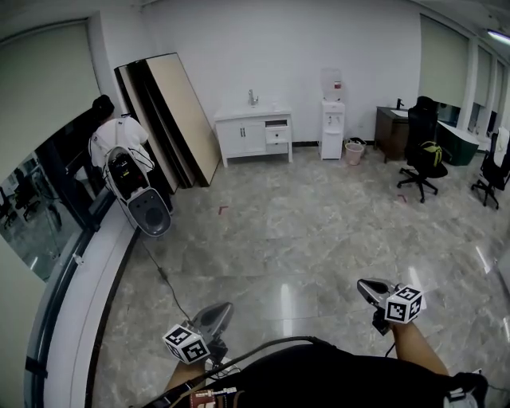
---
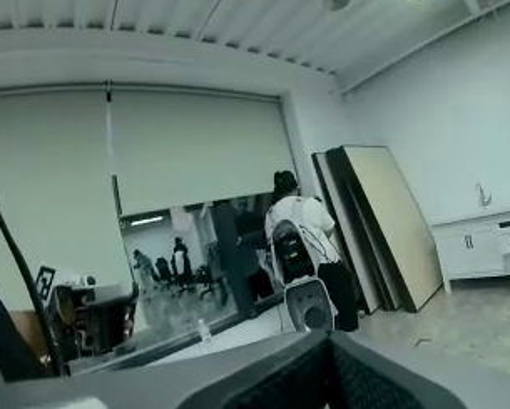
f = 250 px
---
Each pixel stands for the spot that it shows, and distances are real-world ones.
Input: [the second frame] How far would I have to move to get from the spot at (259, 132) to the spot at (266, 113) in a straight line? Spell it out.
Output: twenty-nine centimetres
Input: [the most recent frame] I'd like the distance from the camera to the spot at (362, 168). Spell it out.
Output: two hundred forty-three centimetres
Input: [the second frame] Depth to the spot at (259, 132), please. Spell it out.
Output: two hundred seventy-three centimetres
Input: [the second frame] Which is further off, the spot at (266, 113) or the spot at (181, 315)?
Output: the spot at (266, 113)
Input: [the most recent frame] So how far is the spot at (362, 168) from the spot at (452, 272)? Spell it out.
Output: one hundred forty-four centimetres
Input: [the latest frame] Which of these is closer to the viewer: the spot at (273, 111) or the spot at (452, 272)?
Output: the spot at (452, 272)
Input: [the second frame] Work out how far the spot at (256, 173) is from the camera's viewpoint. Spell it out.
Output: two hundred sixty-one centimetres
